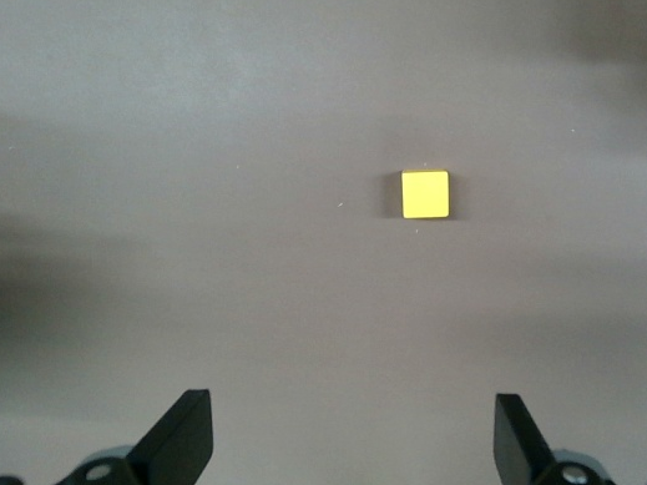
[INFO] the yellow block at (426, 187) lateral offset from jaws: right: 5.6 centimetres
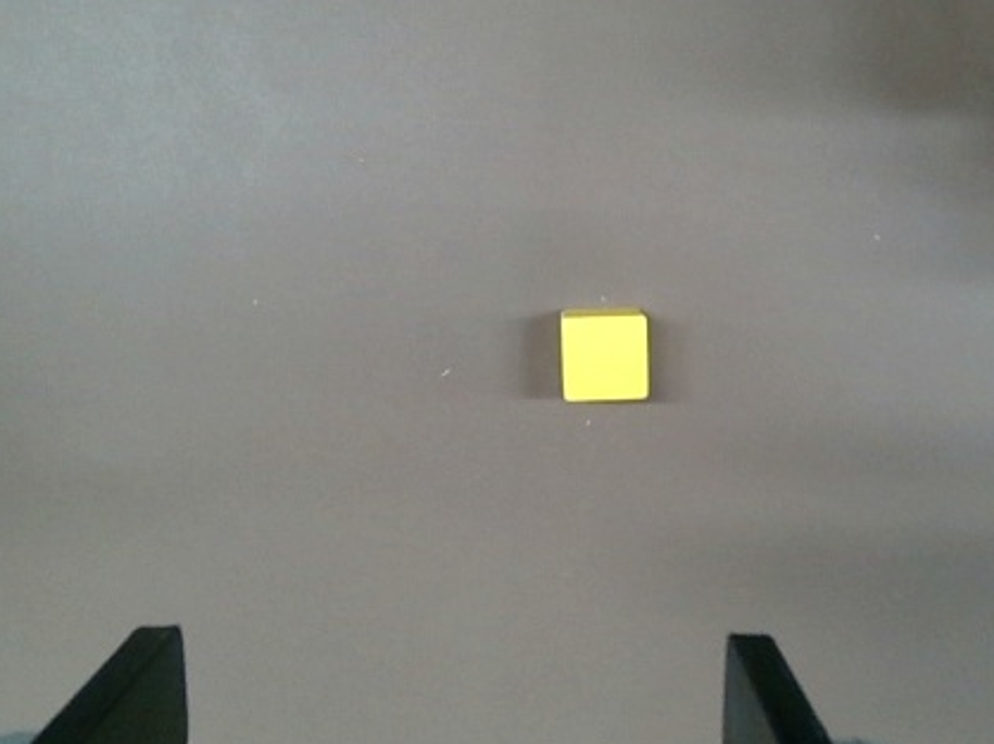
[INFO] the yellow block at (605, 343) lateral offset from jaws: right: 6.3 centimetres
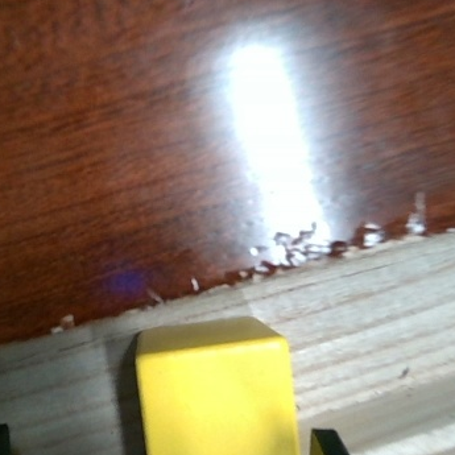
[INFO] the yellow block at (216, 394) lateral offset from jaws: right: 1.7 centimetres
